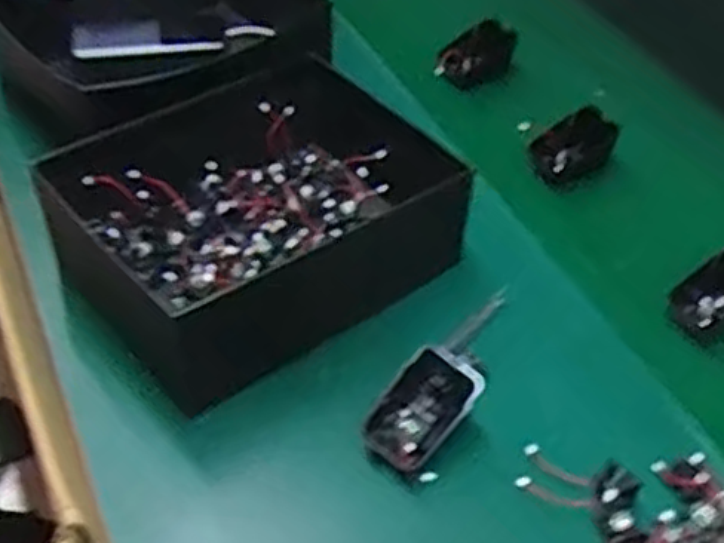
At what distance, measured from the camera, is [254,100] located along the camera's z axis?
68.7cm

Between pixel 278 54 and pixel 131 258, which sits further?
pixel 278 54

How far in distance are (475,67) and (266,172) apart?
0.834ft

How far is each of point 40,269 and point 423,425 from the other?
28.5 cm

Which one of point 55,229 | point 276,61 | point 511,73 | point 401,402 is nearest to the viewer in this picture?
point 401,402

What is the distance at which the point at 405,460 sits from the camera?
55.5 cm

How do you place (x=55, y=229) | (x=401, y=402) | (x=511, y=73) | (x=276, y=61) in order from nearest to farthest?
(x=401, y=402), (x=55, y=229), (x=276, y=61), (x=511, y=73)

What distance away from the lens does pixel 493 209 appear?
2.129 ft

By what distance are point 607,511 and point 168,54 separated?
473mm

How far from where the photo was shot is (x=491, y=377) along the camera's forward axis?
23.47 inches

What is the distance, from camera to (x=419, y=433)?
56.4 centimetres

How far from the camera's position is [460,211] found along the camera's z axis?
2.094 feet

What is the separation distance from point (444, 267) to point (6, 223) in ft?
1.010

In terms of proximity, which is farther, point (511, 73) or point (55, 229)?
point (511, 73)

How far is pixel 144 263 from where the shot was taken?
24.94 inches

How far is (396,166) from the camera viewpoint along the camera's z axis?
2.246ft

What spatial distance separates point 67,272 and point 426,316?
0.244 metres

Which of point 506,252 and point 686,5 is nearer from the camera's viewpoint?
point 506,252

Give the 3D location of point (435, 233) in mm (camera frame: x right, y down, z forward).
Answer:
(49, -25, 625)

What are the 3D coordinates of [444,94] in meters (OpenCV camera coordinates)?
(0.072, -0.156, 0.821)

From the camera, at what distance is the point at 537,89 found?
33.70 inches

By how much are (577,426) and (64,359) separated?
0.342 m

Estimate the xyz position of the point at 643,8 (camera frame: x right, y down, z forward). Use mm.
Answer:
(541, -506, 1788)
